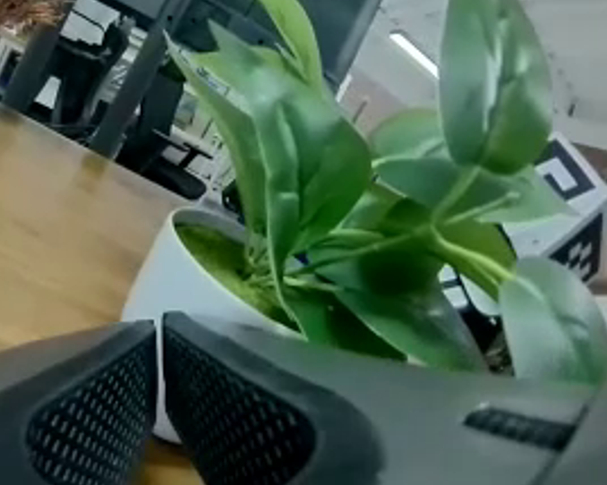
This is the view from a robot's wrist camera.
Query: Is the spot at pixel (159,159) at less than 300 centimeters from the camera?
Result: yep
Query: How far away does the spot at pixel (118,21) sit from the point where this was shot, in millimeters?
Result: It's 1215 millimeters away.
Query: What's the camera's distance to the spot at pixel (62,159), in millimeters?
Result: About 322 millimeters.
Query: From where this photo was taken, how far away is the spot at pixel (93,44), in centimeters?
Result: That's 121.4 centimeters.
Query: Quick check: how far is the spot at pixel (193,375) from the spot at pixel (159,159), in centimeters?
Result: About 209.3 centimeters apart.
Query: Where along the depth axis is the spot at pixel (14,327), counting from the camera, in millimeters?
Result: Looks like 127 millimeters.
